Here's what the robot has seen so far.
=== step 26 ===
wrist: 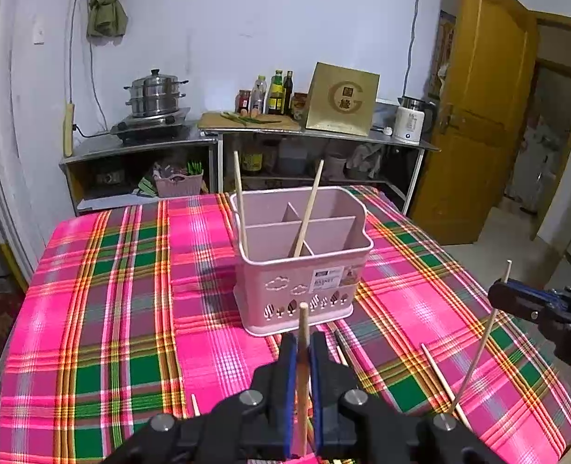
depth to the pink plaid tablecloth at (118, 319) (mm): 318
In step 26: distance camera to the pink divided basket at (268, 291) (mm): 295
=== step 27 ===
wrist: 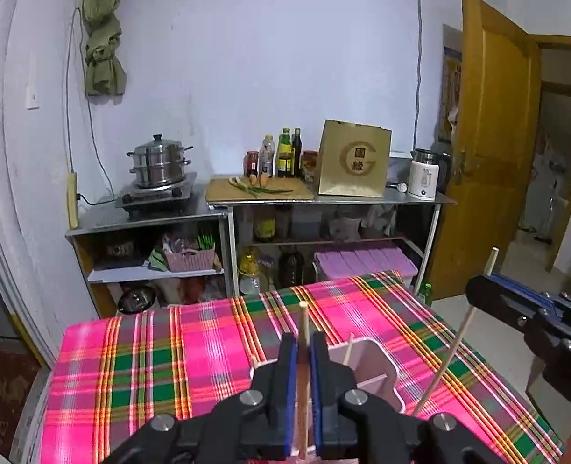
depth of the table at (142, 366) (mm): 405
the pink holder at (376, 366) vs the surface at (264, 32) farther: surface at (264, 32)
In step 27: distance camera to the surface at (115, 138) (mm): 1307
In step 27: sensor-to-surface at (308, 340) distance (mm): 113
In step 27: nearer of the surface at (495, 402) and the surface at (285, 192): surface at (495, 402)
